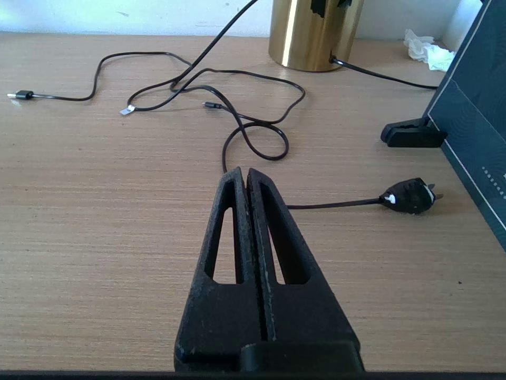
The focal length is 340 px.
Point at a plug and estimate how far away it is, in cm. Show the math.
Pixel: (410, 197)
Opposite edges: (403, 181), (418, 213)
Apparent size = √((418 − 403)² + (213 − 181)²) = 35 px
Real size ≈ 3.3 cm
Depth = focal length × real size / apparent size = 340 × 3.3 / 35 = 32.1 cm
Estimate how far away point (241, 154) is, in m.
0.371
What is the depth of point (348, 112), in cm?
42.8
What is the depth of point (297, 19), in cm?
46.0
